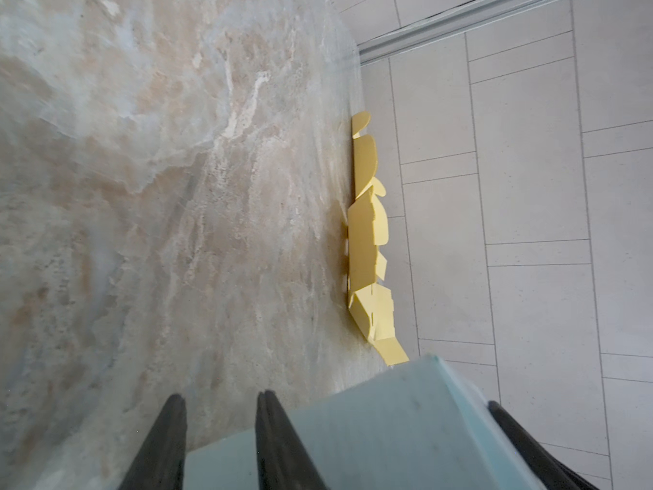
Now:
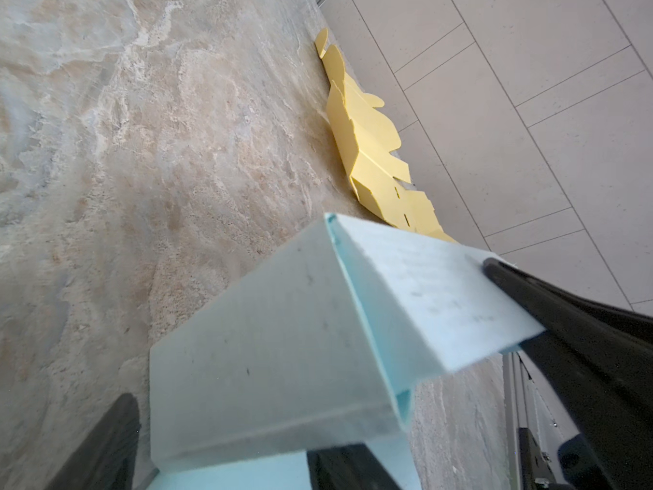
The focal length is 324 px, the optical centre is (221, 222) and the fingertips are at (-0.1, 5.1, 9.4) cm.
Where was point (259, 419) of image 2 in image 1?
out of view
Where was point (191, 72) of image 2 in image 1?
[261, 169]
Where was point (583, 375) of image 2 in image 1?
out of view
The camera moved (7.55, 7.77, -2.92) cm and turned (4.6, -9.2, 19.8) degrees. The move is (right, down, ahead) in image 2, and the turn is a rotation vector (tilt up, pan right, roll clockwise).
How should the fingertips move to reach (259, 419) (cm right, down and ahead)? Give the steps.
Same point in image 1: out of view, so can't triangulate
Depth ≈ 8.2 cm
Right of the camera ≈ 1.0 cm
Down from the camera ≈ 4.6 cm
From the fingertips = (right, down, depth) - fingertips = (1.0, 4.6, 8.2) - (-0.1, 5.1, 9.4) = (1.1, -0.5, -1.2) cm
Between the fingers? yes
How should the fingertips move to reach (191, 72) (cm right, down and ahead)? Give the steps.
Same point in image 1: (261, 169)
Lens distortion: small
Without the rotation = (261, 169) rotated by (-4.6, 9.2, -19.8) degrees = (297, 174)
Shift in x = 297 - 191 = 106 px
Pixels from centre = 297 - 221 = 76 px
Depth = (focal length * move right - pixels from centre * move ahead) / shift = (324 * 7.55 - 76 * (-2.92)) / 106 = (2446.2 - (-221.92)) / 106 = 2668.12 / 106 = 25.2 cm
Right of the camera ≈ -2.3 cm
Down from the camera ≈ -10.9 cm
From the fingertips = (right, down, depth) - fingertips = (-2.3, -10.9, 25.2) - (-0.1, 5.1, 9.4) = (-2.2, -16.0, 15.8) cm
Between the fingers? no
